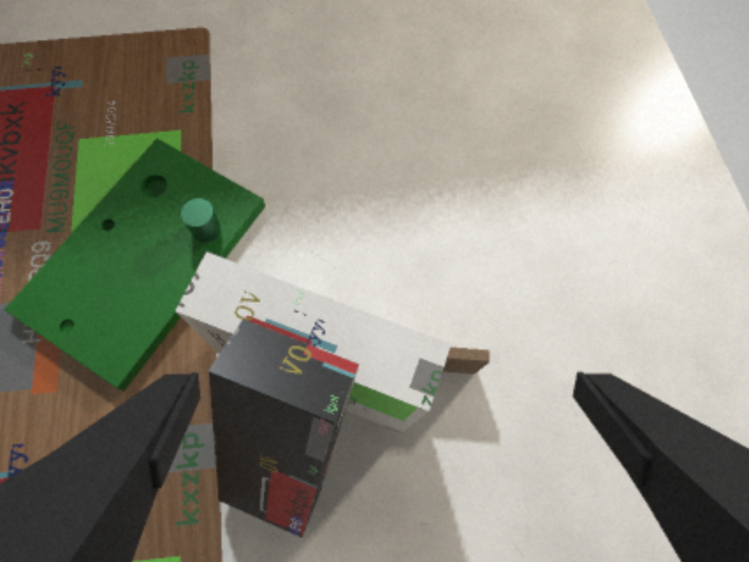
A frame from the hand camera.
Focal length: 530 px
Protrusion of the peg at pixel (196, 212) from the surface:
1 inch
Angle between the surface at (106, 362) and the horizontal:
0°
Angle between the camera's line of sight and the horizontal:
69°
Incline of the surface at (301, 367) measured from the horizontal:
23°
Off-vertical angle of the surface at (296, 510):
23°
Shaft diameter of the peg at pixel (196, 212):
1 inch
